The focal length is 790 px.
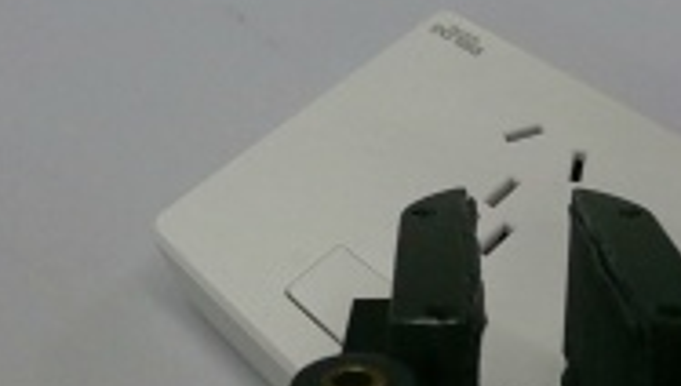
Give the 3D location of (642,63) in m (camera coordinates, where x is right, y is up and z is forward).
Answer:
(0.078, 0.033, 0.196)

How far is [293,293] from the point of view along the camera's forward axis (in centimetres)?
14.3

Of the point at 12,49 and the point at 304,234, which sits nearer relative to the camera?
the point at 304,234

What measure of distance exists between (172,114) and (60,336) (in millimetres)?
66

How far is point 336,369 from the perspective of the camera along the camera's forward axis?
0.072 metres

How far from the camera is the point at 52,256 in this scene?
0.628ft

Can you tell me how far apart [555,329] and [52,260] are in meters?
0.119

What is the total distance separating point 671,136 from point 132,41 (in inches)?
6.14

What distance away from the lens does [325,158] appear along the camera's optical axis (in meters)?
0.162

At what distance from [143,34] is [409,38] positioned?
0.305 ft

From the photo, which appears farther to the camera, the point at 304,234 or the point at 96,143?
the point at 96,143

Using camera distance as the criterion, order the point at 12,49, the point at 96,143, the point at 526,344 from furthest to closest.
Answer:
the point at 12,49, the point at 96,143, the point at 526,344

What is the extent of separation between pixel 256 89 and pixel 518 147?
0.086 metres

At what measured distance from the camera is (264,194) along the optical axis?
159mm

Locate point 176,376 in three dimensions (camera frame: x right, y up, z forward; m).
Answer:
(-0.032, -0.037, 0.165)

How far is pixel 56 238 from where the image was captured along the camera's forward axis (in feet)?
0.640

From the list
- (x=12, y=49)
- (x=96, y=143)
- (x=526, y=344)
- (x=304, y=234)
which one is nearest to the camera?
(x=526, y=344)

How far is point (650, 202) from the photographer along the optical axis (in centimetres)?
14.0

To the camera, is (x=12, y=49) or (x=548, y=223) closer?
(x=548, y=223)

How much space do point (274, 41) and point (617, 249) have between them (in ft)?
0.529

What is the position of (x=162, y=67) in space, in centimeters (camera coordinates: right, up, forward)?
(-4.8, 3.5, 22.9)

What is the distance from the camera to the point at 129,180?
203 mm

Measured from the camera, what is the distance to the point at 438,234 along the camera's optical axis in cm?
8.9
